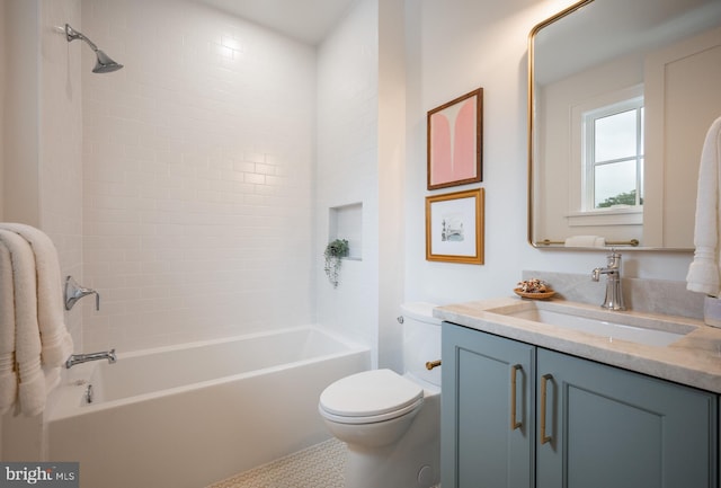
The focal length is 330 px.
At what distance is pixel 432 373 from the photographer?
168 centimetres

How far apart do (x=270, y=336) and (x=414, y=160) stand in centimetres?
177

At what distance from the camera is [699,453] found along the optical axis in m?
0.64

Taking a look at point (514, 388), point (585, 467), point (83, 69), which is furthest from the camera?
point (83, 69)

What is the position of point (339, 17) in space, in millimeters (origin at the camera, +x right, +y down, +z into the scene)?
(-162, -1756, 2521)

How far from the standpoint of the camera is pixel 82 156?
2.06 meters

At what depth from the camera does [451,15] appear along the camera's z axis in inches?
74.2

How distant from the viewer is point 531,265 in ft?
4.97

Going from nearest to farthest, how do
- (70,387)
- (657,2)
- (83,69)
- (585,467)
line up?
1. (585,467)
2. (657,2)
3. (70,387)
4. (83,69)

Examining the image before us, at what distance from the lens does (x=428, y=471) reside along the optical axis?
5.37ft

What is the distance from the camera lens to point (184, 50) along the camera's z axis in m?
2.36

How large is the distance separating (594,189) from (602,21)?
0.65m

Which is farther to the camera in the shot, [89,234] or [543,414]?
[89,234]

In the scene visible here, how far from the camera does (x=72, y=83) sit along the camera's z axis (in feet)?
6.13

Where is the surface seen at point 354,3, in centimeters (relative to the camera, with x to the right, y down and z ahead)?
(-5, -175, 237)

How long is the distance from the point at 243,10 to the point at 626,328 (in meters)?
3.04

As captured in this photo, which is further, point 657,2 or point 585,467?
point 657,2

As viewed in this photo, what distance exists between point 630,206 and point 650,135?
0.25m

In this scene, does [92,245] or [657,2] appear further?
[92,245]

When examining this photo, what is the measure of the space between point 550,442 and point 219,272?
2316mm

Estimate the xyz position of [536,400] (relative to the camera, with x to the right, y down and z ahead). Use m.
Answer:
(0.50, 0.44, 0.92)

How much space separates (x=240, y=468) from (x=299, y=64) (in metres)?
2.97

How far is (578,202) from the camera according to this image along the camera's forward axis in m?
1.34
